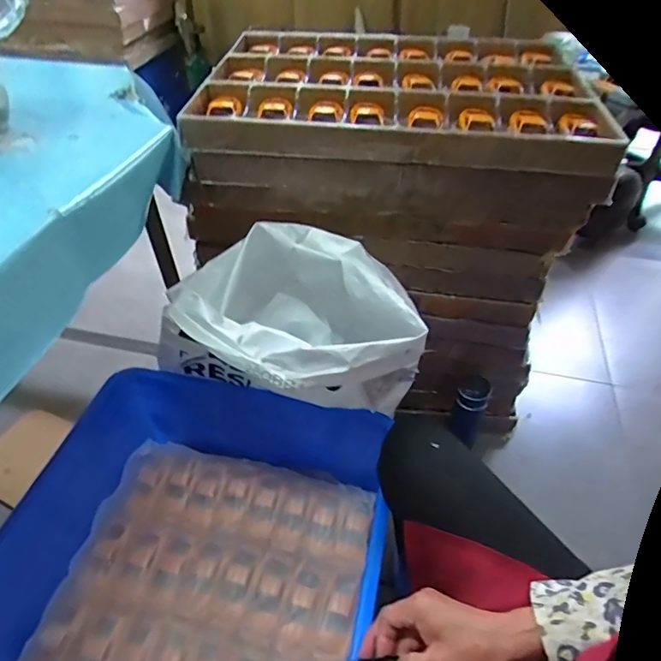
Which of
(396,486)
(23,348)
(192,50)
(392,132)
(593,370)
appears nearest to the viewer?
(23,348)

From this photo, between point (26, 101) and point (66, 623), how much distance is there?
0.760m

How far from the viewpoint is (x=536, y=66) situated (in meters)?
0.872

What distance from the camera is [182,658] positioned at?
70.7 centimetres

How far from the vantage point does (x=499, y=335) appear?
0.934 m

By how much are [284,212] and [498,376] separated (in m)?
0.565

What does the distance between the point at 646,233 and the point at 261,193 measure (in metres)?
1.635

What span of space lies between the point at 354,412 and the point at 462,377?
38.6 centimetres

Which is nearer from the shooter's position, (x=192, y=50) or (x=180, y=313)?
(x=180, y=313)

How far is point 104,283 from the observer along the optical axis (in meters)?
1.615

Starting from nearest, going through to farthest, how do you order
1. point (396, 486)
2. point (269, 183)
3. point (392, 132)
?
1. point (396, 486)
2. point (392, 132)
3. point (269, 183)

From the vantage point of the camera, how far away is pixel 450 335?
0.954m

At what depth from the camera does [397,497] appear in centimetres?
59.3

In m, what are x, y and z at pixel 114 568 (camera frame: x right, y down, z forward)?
(-0.356, 0.391, 0.795)

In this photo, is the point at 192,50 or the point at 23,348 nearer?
the point at 23,348

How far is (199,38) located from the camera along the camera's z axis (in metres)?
2.177

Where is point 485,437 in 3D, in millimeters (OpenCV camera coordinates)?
(368, 252, 1143)

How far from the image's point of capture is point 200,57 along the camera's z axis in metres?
2.186

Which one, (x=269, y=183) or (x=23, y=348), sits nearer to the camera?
(x=23, y=348)

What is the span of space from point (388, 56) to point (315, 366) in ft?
2.237

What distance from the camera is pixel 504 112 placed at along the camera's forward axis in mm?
794

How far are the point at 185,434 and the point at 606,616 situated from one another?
2.411 ft

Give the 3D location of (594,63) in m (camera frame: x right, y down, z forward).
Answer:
(0.841, -0.849, 1.536)
